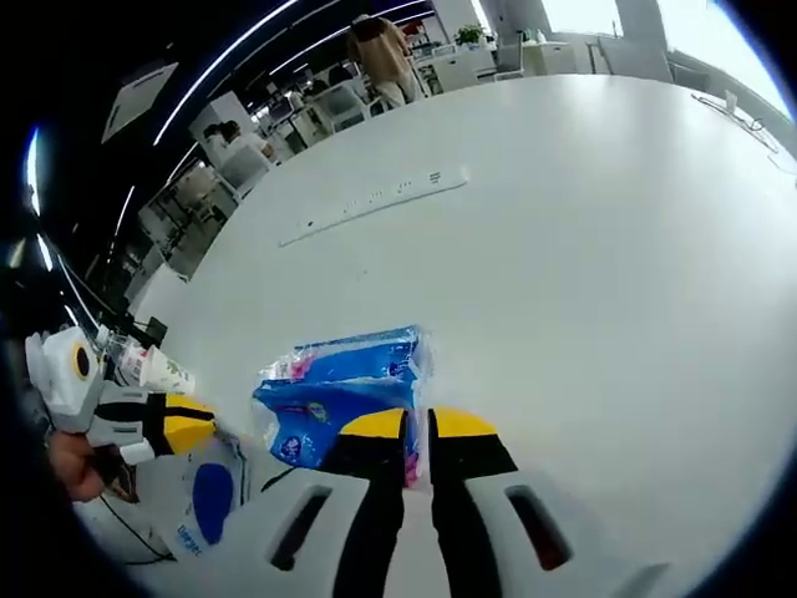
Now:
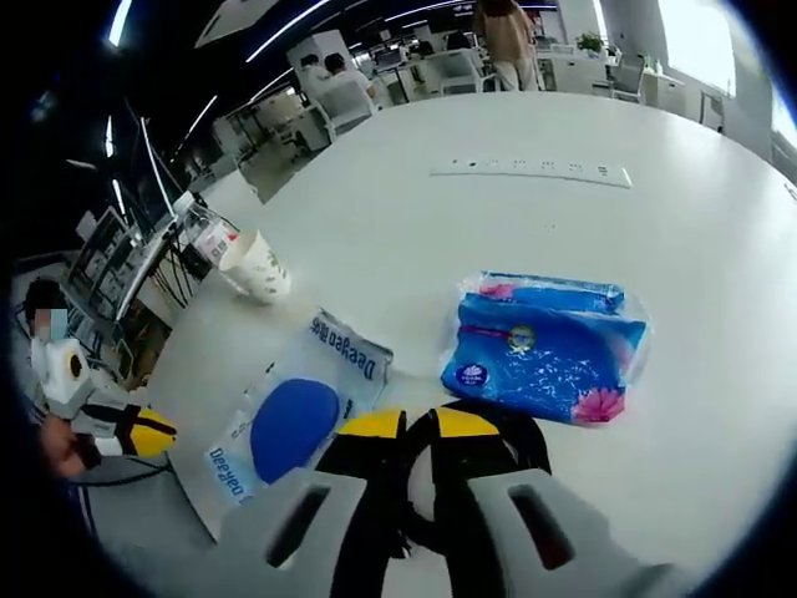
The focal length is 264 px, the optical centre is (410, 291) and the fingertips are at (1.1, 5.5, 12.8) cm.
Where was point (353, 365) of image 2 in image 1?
[226, 448]
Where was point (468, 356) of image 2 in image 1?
[287, 431]
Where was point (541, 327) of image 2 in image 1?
[326, 398]
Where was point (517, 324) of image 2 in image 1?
[307, 399]
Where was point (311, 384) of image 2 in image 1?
[213, 466]
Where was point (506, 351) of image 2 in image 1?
[310, 423]
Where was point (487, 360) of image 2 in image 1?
[299, 433]
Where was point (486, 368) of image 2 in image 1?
[300, 439]
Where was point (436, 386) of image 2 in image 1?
[276, 458]
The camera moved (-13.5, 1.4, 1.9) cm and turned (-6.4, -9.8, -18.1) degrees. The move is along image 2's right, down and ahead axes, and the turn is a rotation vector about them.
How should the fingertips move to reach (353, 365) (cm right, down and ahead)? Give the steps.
Same point in image 1: (226, 448)
Lens distortion: too large to triangulate
Depth ≈ 19.8 cm
Right of the camera ≈ -4.5 cm
Down from the camera ≈ 5.9 cm
Offset = (right, down, depth) - fingertips = (-4.5, 5.9, 19.8) - (1.1, 5.5, 12.8) = (-5.6, 0.4, 7.0) cm
Between the fingers? no
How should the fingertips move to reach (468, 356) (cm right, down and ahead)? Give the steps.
Same point in image 1: (287, 431)
Lens distortion: too large to triangulate
Depth ≈ 18.0 cm
Right of the camera ≈ 4.1 cm
Down from the camera ≈ 4.7 cm
Offset = (right, down, depth) - fingertips = (4.1, 4.7, 18.0) - (1.1, 5.5, 12.8) = (3.0, -0.8, 5.2) cm
Between the fingers? no
